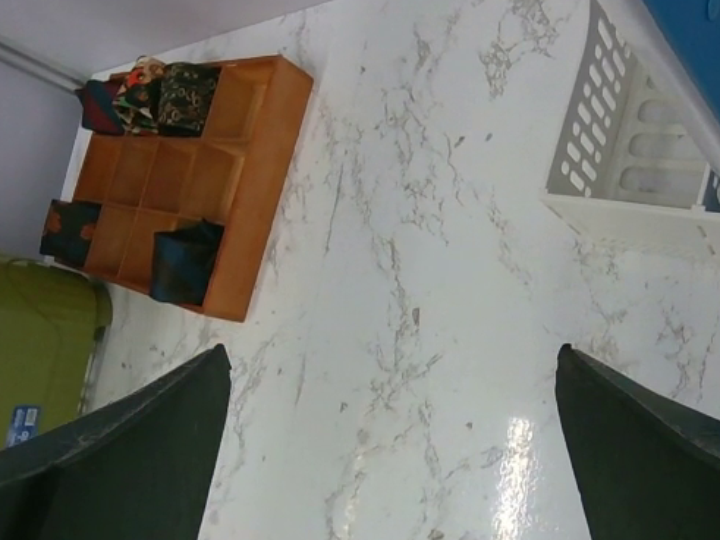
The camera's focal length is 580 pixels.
> distance camera the surface at (87, 464)
Measure in centimeters.
The surface at (87, 464) sits about 8.4 cm away.
> Is it more than 100 cm from the camera to the surface at (302, 11)? (Y/N)
N
> Please give distance of the surface at (30, 333) from the surface at (302, 159). Measure in centimeters.
About 36.6 cm.
> Along the viewing direction, how far away is the surface at (242, 135)? Measure in centimeters.
63.0 cm, roughly.
> What distance separates the surface at (30, 333) from the camera? Measure in centimeters.
65.7 cm from the camera.
> Estimate how far from the lens the surface at (456, 512) is. Measure in centimeters.
It's about 39.6 cm away.
